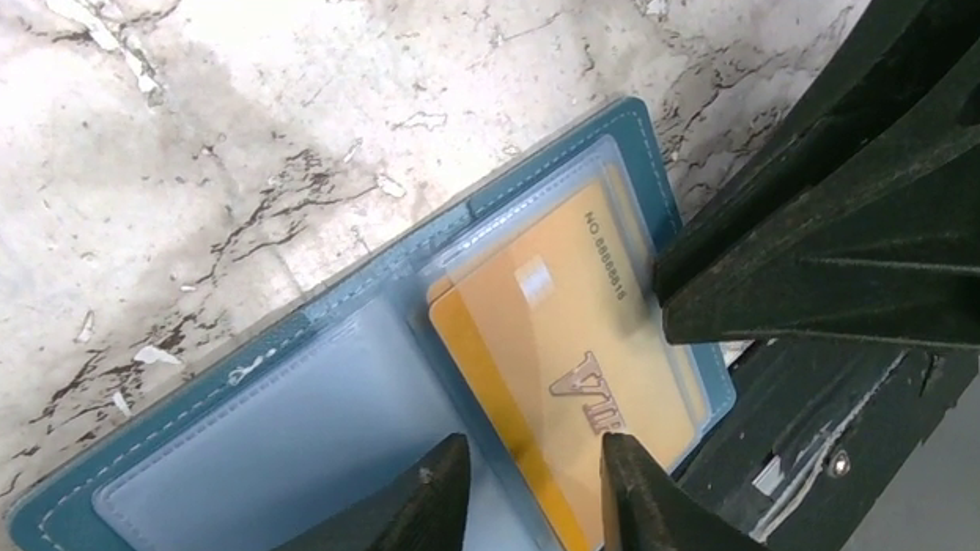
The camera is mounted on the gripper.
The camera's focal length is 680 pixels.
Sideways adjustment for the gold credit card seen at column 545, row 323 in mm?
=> Right: 2 millimetres.
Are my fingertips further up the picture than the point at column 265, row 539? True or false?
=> True.
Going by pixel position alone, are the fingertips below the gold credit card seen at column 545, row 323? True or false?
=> True.
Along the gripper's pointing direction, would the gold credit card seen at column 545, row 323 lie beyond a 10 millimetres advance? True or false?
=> True.
